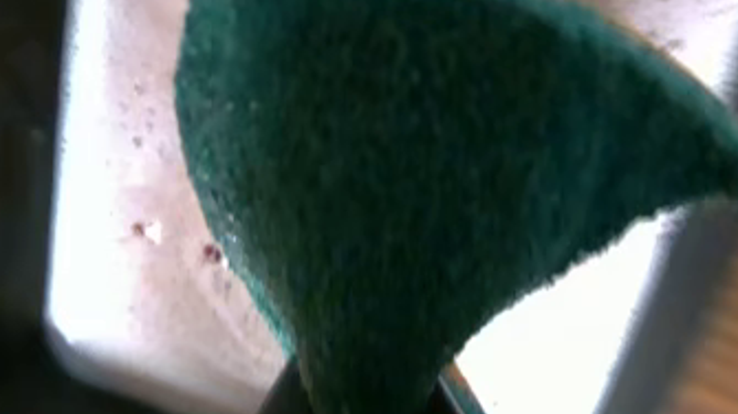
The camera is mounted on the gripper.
Say whether the spot at (x=399, y=124) sits closer to the lens than the spot at (x=644, y=302) does.
Yep.
What's the depth to the spot at (x=144, y=384)? Reply in plain English.
Roughly 24.4 cm.
Less than 20 cm between the lens and the spot at (x=549, y=192)?
Yep.
Distance of the spot at (x=408, y=412) from the lens? Reply in plain English.
I'd estimate 7.7 cm.
